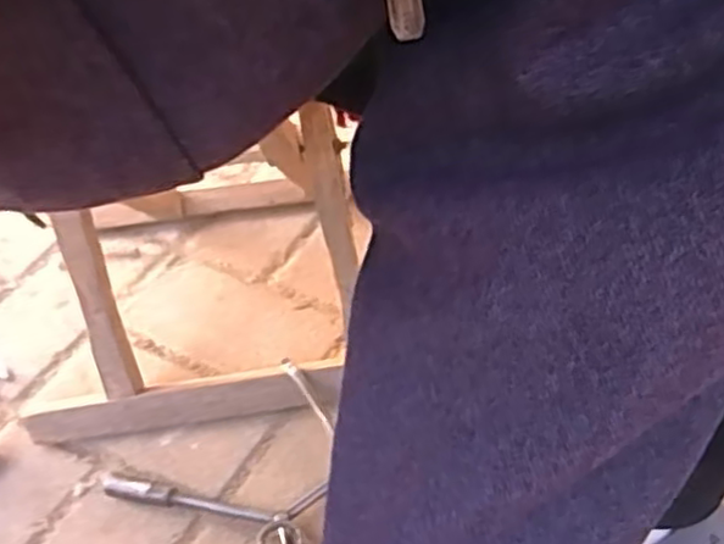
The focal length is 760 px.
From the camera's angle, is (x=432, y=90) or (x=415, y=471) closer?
(x=432, y=90)

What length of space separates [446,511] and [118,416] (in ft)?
1.616

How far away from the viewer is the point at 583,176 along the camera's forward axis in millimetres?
166

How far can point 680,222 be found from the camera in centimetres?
14.6

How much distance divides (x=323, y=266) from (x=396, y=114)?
552mm

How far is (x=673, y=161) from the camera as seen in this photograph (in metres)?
0.151

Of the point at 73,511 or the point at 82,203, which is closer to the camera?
the point at 82,203

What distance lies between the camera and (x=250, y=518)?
0.571 m

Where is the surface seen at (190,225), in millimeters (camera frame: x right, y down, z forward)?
(-157, -39, 806)

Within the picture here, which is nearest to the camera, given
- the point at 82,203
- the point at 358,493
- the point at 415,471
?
the point at 82,203

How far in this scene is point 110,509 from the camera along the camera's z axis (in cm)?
59.6

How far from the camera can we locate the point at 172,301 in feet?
2.424

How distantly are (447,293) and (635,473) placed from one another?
68mm

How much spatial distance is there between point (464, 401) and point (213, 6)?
0.104 meters

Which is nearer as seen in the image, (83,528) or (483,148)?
(483,148)

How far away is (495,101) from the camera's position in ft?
0.562

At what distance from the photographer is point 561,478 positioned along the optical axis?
0.175 meters

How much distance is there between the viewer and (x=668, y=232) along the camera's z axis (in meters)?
0.148

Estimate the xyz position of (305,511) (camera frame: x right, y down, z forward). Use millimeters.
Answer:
(-40, 178, 565)

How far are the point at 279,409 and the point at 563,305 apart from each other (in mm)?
484

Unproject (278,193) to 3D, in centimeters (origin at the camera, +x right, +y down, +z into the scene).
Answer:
(-7.4, -7.2, 80.0)

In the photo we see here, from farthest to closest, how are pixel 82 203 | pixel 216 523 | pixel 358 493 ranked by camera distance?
1. pixel 216 523
2. pixel 358 493
3. pixel 82 203

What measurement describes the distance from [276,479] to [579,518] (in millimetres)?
432
